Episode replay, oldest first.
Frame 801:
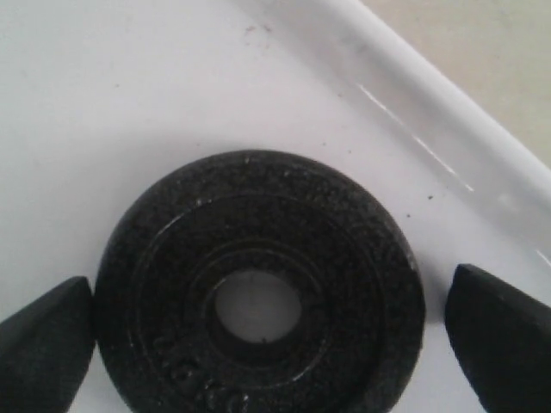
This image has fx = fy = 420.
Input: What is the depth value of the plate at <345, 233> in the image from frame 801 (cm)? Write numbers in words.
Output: eleven centimetres
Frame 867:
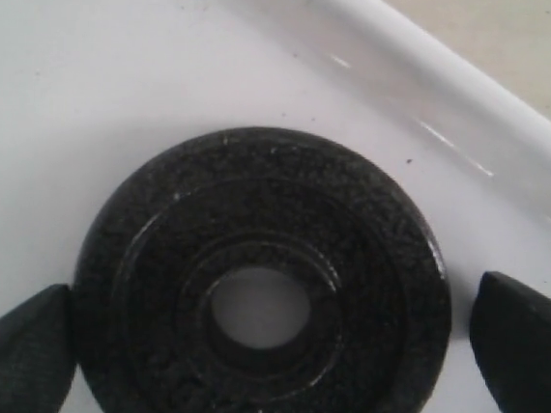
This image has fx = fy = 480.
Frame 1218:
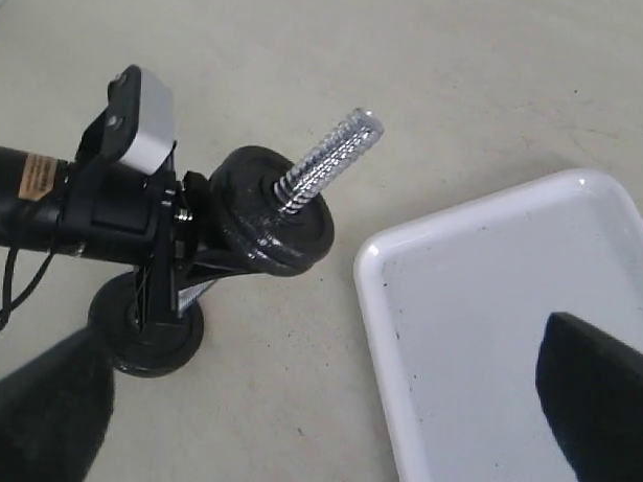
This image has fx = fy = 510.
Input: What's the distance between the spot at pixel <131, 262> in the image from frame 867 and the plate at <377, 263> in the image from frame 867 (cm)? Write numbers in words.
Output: six centimetres
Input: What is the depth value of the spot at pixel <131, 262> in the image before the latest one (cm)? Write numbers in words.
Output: twelve centimetres
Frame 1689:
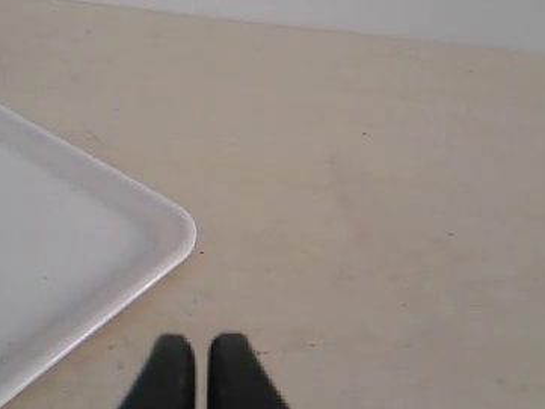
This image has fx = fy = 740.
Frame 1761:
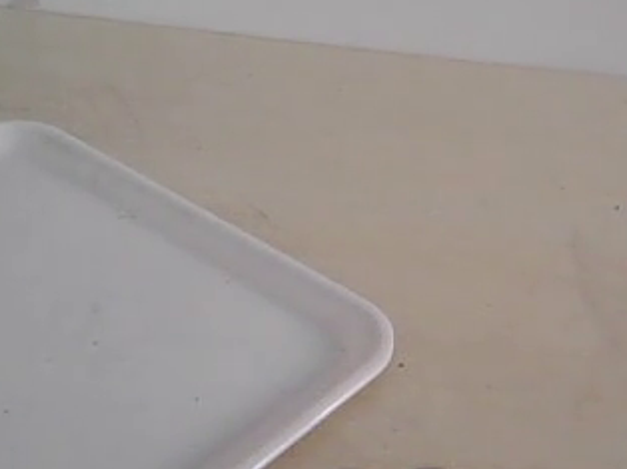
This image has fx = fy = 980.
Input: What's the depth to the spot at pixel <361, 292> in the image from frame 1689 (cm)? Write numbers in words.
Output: forty centimetres
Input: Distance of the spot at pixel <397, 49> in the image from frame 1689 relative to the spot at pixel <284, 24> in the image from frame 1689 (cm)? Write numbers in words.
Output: ten centimetres
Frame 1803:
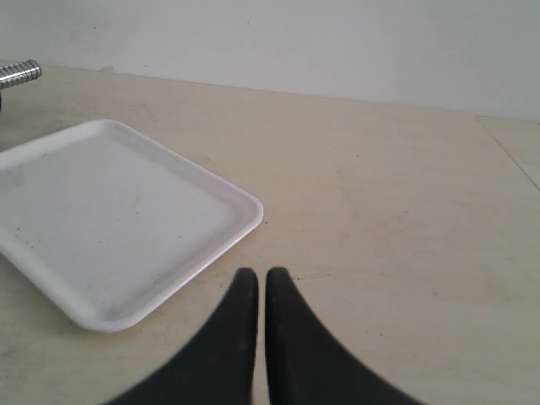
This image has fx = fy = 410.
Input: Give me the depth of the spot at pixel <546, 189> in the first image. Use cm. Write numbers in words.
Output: twelve centimetres
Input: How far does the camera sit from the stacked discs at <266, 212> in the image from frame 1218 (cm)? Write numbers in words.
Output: twenty-nine centimetres
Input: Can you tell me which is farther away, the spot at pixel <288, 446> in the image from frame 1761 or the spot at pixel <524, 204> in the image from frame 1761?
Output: the spot at pixel <524, 204> in the image from frame 1761
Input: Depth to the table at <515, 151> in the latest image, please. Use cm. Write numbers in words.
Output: fifty-eight centimetres
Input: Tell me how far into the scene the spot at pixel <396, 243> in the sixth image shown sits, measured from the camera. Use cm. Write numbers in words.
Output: forty centimetres
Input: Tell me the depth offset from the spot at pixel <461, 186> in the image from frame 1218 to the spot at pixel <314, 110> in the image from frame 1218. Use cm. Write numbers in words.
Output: nine centimetres
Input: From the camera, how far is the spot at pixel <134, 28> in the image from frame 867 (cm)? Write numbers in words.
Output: twelve centimetres
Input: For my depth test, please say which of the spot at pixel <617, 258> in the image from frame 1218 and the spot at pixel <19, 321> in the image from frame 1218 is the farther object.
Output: the spot at pixel <19, 321> in the image from frame 1218
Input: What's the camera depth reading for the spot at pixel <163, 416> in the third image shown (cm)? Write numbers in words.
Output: forty-four centimetres
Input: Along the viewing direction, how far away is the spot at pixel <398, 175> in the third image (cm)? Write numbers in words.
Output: forty-four centimetres
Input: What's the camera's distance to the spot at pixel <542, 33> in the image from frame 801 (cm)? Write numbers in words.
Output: twelve centimetres
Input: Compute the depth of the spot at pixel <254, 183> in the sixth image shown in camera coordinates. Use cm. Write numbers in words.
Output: forty-six centimetres
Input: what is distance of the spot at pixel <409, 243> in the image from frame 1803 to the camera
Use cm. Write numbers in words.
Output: forty centimetres
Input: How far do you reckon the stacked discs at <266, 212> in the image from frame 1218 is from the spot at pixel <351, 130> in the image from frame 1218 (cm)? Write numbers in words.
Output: seven centimetres
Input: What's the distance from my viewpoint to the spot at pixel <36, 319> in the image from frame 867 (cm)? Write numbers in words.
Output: ten centimetres
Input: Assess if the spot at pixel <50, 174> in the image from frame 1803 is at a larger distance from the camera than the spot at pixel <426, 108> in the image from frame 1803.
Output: nope
